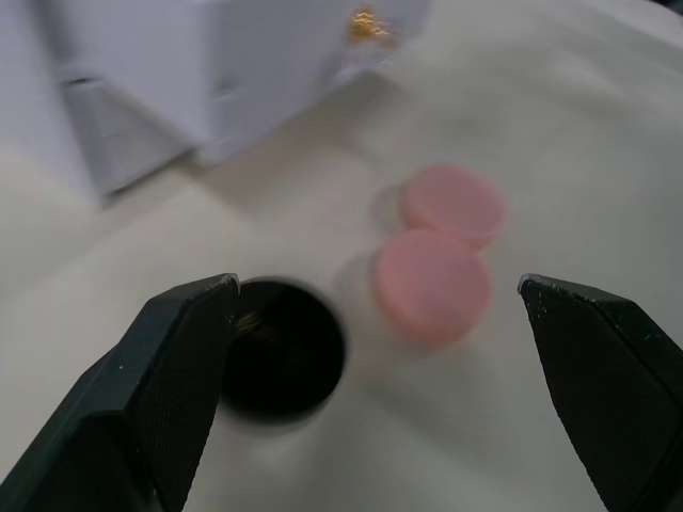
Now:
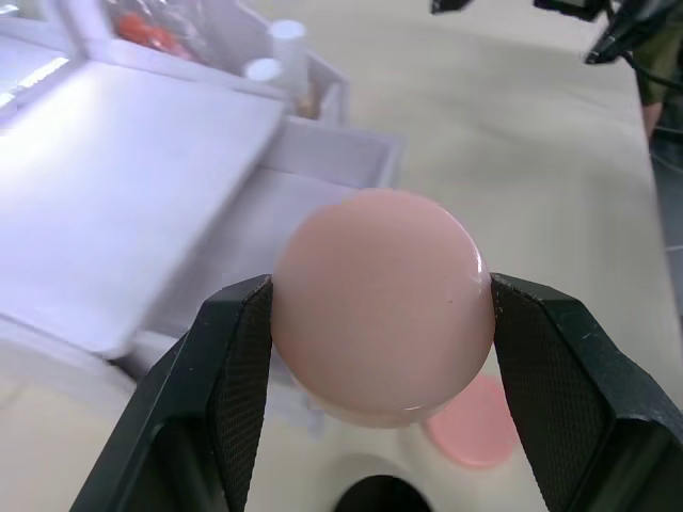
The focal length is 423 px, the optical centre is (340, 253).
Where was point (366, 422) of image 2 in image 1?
moved
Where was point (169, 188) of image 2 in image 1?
out of view
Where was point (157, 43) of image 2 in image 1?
out of view
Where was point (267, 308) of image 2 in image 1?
on the gripper
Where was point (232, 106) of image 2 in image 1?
out of view
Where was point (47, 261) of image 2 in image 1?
out of view
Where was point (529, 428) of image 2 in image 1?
on the gripper
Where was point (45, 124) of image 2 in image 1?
out of view
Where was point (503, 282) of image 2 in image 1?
on the gripper
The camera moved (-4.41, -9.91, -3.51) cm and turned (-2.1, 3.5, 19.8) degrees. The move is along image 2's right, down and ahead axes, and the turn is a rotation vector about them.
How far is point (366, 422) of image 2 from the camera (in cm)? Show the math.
In image 1: it moved, so can't triangulate
Depth by eye ~ 9.3 cm
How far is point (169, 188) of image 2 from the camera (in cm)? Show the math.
In image 1: out of view, so can't triangulate
Depth by eye ~ 18.8 cm
